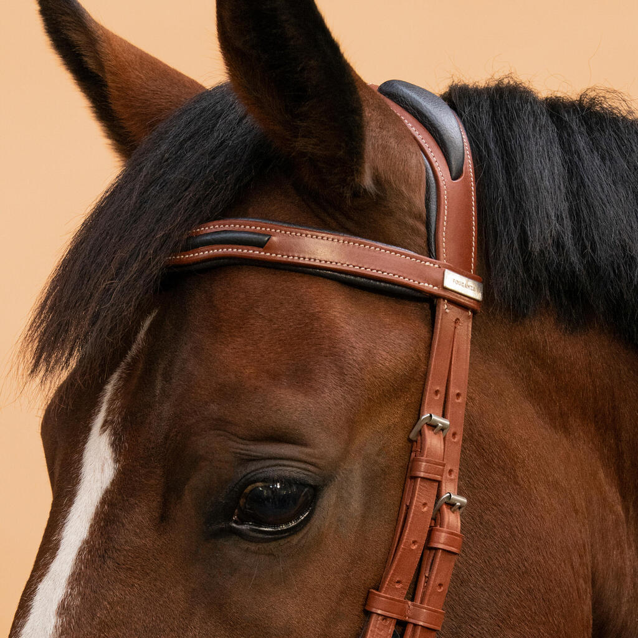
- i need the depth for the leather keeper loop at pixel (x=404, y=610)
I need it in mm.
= 551
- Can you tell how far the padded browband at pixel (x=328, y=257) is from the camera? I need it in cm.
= 56
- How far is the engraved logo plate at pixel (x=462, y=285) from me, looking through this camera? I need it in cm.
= 58
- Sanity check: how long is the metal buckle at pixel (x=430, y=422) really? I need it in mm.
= 22
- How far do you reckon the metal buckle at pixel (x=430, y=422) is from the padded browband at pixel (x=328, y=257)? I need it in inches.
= 4
